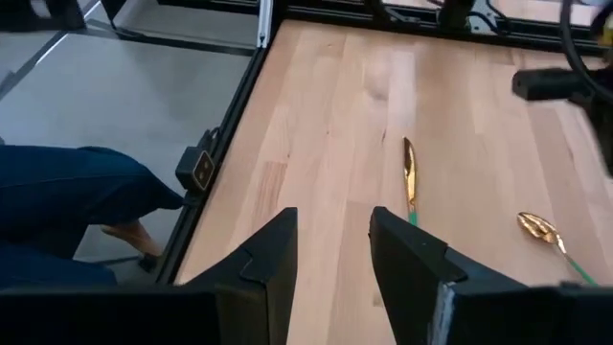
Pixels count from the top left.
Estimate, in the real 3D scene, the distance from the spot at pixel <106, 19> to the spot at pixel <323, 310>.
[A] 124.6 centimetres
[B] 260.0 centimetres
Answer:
B
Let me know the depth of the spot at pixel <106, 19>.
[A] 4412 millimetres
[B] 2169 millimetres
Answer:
B
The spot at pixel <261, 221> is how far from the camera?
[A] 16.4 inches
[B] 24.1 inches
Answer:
A
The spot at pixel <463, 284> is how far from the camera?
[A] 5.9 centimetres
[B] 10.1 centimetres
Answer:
A
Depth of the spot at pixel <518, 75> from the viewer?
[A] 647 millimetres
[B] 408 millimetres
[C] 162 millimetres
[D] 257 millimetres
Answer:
D
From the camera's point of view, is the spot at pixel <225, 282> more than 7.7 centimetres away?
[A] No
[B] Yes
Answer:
A
